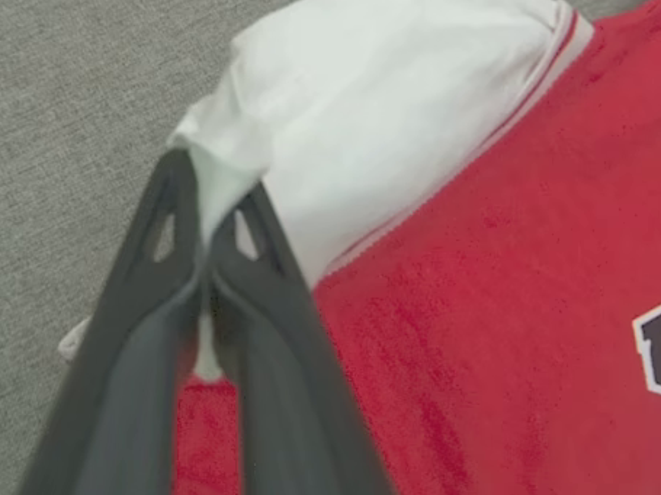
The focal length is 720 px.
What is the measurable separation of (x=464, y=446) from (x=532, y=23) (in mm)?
110

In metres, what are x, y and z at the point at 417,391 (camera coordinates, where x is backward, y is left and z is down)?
(-0.208, -0.022, 0.037)

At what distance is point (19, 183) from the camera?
0.200 m

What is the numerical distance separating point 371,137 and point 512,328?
3.89 inches

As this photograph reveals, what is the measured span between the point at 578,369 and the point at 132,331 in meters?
0.172

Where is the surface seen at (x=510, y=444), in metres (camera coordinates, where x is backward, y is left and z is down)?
(-0.211, -0.045, 0.050)

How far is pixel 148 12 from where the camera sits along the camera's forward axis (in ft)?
0.737

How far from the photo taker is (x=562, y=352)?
220 millimetres

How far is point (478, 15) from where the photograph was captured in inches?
6.09

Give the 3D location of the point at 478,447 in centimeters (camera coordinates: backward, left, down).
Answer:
(-20.8, -3.7, 5.1)

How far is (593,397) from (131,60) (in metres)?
0.165

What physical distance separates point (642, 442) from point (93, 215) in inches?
6.38

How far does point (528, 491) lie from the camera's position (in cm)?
20.9

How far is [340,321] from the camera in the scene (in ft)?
0.669

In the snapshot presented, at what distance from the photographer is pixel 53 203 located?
20.1cm

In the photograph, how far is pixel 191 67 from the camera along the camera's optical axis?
22.1 centimetres

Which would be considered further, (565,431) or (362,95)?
(565,431)

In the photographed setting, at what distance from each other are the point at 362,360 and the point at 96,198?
87 mm

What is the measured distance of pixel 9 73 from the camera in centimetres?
20.9
